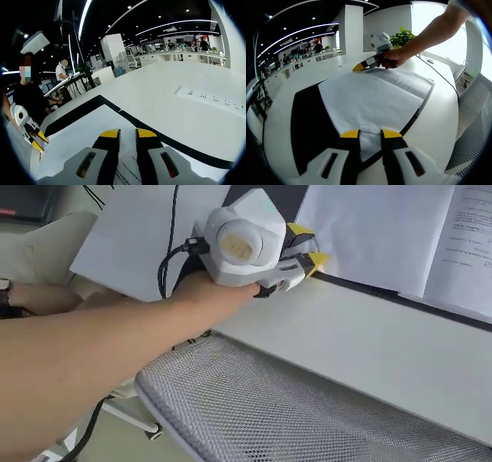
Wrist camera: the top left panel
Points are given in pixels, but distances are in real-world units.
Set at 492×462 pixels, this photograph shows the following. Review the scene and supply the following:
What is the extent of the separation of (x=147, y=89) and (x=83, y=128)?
0.730ft

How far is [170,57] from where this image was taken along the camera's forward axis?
7.869ft

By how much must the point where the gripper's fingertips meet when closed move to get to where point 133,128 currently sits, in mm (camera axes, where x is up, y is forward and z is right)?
(0, 11, 8)

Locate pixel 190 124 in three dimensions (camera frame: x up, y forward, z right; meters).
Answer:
(-0.053, 0.100, 0.111)

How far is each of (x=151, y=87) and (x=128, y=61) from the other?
3.196 m

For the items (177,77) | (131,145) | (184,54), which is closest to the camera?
(131,145)

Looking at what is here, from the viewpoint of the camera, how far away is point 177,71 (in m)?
0.359

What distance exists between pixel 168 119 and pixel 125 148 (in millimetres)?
91

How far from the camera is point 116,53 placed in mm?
4048

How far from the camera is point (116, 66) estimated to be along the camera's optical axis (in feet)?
13.642

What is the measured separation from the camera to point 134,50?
186.86 inches

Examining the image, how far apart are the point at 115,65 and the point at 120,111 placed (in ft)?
14.041

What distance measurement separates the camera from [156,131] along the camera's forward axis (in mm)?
119

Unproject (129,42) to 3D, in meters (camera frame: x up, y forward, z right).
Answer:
(3.620, 4.841, 0.194)

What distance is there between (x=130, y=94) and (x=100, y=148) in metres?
0.218

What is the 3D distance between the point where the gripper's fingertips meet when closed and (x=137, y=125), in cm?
2.6

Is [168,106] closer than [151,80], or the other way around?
[168,106]

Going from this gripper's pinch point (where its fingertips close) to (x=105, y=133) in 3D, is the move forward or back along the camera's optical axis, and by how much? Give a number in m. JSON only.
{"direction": "back", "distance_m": 0.036}

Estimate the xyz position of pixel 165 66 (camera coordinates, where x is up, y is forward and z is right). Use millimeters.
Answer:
(190, 497, 270)

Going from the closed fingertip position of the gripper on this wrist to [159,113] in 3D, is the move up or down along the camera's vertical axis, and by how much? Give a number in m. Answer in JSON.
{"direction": "up", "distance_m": 0.022}

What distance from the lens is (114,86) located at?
1.282 feet

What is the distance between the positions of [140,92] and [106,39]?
4648mm

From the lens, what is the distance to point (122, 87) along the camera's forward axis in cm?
35.5

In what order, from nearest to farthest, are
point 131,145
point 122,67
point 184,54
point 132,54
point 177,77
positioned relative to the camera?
point 131,145 → point 177,77 → point 184,54 → point 132,54 → point 122,67

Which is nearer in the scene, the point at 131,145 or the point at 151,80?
the point at 131,145

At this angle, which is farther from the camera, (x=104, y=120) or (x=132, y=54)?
(x=132, y=54)

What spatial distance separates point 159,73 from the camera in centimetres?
38.8
